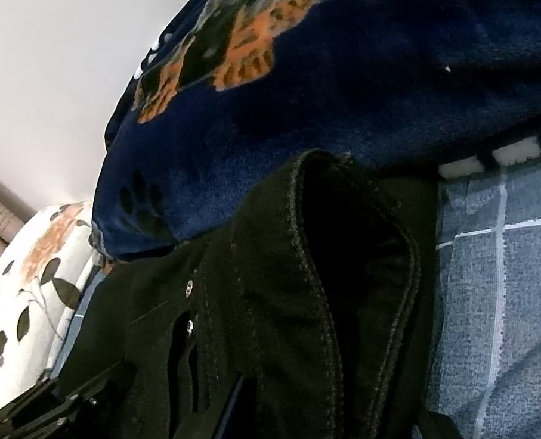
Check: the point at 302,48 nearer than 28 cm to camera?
yes
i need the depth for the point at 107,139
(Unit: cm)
The estimated depth of the point at 107,139 from the camera is 46.0 cm.
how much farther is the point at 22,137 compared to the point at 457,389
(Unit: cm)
The front-to-back separation from the point at 457,389 back to the point at 22,137 is 53.5 cm.
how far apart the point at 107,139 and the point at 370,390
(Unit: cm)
As the crow flies, the point at 107,139 to the point at 370,390 is 47.9 cm.
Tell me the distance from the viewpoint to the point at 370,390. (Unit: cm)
The depth of the point at 370,390 is 7.9 cm.
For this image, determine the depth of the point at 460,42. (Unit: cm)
Along the camera's viewing axis, the point at 460,42 is 10.7 cm out.
